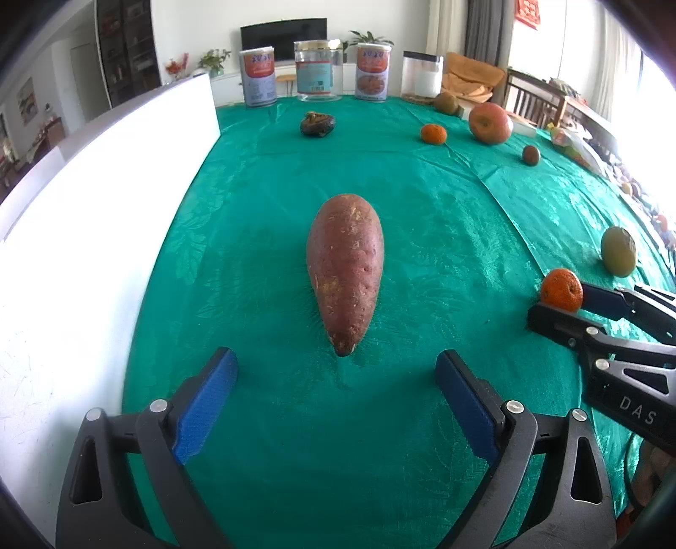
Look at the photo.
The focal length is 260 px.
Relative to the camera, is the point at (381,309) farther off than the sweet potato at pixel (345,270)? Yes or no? Yes
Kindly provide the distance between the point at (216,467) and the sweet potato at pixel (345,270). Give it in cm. About 10.5 centimeters.
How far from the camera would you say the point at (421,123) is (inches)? 13.0 inches or so.
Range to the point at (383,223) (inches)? It's roughly 6.9 inches from the lens.
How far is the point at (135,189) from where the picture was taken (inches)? 5.2 inches.
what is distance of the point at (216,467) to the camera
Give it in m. About 0.082 meters from the camera.
